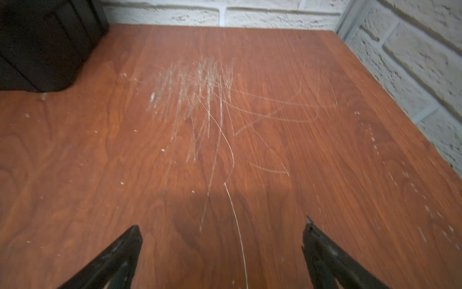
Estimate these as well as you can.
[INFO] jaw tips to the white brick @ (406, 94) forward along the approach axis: 209 mm
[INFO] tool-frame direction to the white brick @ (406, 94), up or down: Up
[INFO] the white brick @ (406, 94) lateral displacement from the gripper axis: Right by 294 mm
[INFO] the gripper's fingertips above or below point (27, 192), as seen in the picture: Below
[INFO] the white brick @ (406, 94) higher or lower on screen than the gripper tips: Higher
